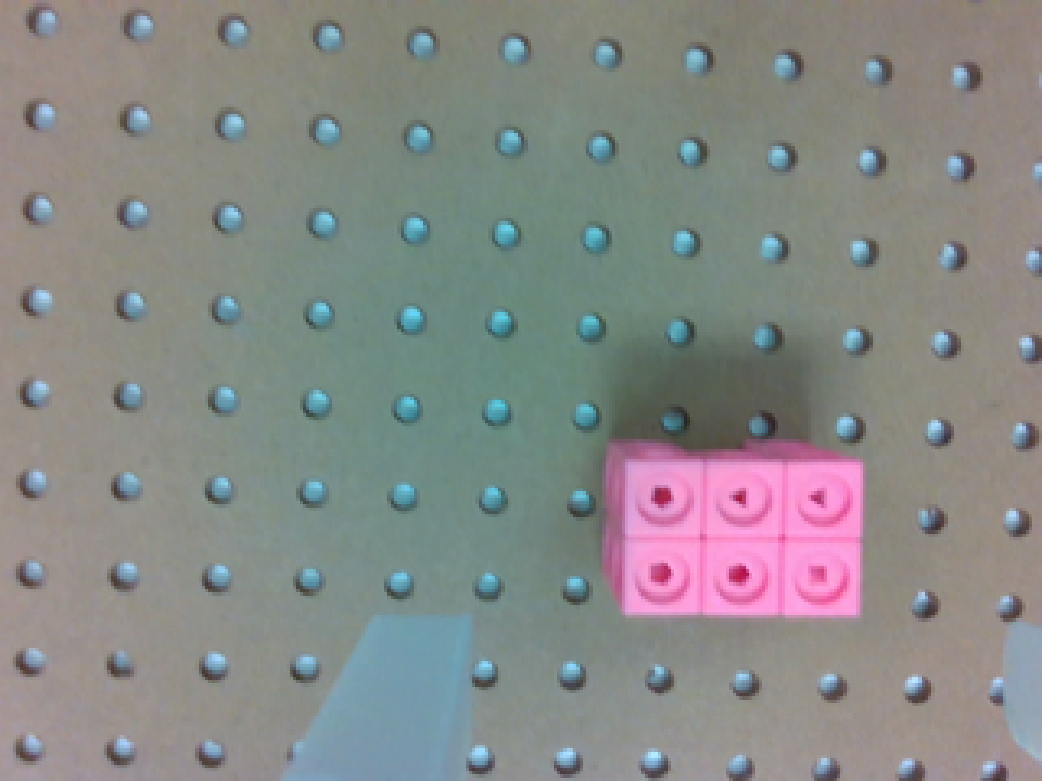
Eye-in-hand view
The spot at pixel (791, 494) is 3.9 cm above the work surface.
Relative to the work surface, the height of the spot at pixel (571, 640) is 0.0 cm.
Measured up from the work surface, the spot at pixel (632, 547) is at 4.0 cm.
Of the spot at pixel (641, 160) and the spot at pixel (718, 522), the spot at pixel (641, 160) is lower.
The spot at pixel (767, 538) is 3.9 cm above the work surface.
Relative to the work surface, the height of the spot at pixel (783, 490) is 3.9 cm.
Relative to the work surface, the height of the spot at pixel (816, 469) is 3.9 cm.
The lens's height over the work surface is 28.0 cm.
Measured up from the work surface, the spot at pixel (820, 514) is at 3.8 cm.
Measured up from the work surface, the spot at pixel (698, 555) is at 3.9 cm.
